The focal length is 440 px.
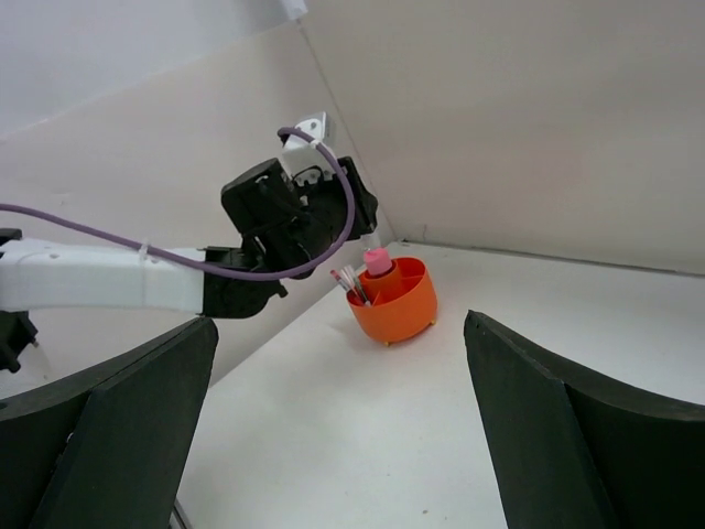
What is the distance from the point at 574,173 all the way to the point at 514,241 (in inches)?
8.00

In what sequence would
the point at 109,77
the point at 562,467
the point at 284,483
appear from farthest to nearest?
the point at 109,77, the point at 284,483, the point at 562,467

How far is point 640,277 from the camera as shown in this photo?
2.147 feet

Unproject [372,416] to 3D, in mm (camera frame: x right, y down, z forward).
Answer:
(26, 215, 630)

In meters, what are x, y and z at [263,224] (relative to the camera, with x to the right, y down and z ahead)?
(-0.090, -0.043, 0.432)

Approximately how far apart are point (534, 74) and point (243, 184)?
1.592 ft

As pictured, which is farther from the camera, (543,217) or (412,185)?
(412,185)

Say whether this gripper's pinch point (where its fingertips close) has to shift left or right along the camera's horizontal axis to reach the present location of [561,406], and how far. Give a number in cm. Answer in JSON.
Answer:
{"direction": "right", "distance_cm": 4.3}

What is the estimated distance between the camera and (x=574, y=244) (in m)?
0.765

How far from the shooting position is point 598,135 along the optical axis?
0.625m

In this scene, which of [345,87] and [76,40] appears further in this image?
[345,87]

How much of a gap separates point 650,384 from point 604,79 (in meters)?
0.395

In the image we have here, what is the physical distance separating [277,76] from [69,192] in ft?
1.537

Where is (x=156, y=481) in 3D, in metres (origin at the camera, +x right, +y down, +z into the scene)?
(-0.048, 0.052, 0.105)

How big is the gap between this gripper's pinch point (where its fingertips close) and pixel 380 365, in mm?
589

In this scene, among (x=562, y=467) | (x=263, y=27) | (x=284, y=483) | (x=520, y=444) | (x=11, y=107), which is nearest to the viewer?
(x=562, y=467)

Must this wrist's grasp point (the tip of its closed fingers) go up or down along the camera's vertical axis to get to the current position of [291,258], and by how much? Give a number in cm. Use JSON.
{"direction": "up", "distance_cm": 2.9}

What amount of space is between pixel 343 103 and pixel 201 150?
0.349 metres

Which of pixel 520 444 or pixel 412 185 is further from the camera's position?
pixel 412 185

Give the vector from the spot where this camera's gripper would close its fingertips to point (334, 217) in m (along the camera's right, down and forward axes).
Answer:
(-0.018, -0.075, 0.340)

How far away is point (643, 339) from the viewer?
0.556 meters

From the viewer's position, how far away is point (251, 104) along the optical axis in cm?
90.1

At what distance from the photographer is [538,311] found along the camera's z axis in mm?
680

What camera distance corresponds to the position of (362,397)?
67.1 cm

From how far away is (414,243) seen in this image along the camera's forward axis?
43.42 inches

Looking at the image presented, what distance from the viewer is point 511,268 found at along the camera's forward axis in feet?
2.651

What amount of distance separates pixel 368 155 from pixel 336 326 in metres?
0.429
